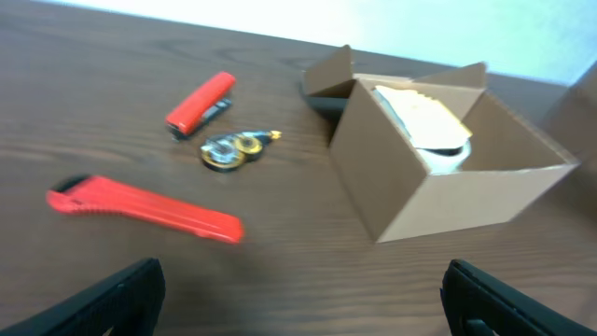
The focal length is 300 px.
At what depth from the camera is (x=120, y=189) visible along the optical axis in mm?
245

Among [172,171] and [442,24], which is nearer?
[172,171]

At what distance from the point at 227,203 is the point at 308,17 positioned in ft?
1.457

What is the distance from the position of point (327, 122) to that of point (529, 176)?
23.4 centimetres

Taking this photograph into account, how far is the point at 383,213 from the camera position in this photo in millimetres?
275

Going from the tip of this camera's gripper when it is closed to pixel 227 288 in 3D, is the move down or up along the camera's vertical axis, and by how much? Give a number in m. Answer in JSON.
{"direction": "down", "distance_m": 0.056}

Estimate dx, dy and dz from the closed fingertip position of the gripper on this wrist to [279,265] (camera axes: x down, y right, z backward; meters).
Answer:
(0.046, -0.017, -0.153)

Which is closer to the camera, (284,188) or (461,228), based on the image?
(284,188)

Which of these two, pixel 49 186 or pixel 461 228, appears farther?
pixel 461 228

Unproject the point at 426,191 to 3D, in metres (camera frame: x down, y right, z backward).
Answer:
(0.018, 0.100, -0.240)

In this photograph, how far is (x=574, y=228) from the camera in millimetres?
386

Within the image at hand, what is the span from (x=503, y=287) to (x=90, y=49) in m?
0.502

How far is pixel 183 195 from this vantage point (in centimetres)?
27.3

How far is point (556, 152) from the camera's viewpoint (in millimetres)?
304

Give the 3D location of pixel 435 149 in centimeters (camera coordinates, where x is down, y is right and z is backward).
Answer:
(-1.8, 13.1, -29.4)

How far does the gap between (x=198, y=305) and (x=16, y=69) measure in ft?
1.134

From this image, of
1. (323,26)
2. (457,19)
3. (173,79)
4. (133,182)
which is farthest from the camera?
(457,19)

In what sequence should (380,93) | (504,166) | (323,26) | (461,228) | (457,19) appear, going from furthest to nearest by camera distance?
1. (457,19)
2. (323,26)
3. (504,166)
4. (461,228)
5. (380,93)

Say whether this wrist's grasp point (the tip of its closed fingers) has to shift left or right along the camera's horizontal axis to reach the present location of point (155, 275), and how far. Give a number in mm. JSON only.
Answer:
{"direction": "left", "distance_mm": 44}

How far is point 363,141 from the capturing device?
30.0cm

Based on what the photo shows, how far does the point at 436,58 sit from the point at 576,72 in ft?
1.514

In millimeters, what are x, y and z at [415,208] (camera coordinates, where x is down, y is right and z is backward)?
(34, 97, -257)

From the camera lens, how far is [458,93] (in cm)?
36.7

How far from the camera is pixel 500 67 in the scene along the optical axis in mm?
762

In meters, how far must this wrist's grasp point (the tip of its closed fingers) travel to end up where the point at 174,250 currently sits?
0.173

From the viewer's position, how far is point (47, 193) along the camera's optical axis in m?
0.241

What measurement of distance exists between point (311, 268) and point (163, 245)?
0.120 m
